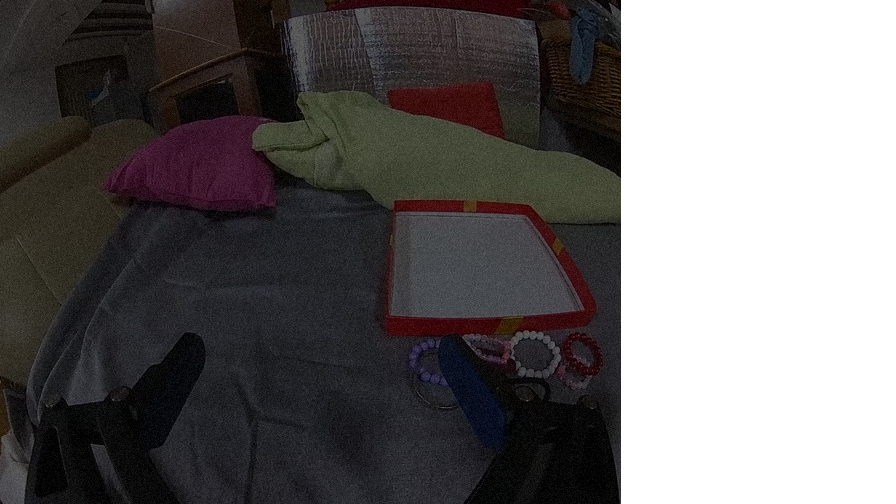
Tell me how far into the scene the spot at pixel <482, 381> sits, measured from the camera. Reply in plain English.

I'd say 70 mm.

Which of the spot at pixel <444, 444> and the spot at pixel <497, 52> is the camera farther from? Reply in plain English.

I think the spot at pixel <497, 52>.

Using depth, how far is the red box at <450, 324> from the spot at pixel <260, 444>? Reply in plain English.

Around 221 mm, point to point.

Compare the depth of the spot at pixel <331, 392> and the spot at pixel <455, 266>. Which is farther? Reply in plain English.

The spot at pixel <455, 266> is further.

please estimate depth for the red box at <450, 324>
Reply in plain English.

247 mm or so.

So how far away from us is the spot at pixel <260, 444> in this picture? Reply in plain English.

206 mm.

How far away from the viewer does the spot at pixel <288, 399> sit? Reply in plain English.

The spot at pixel <288, 399> sits about 239 mm away.

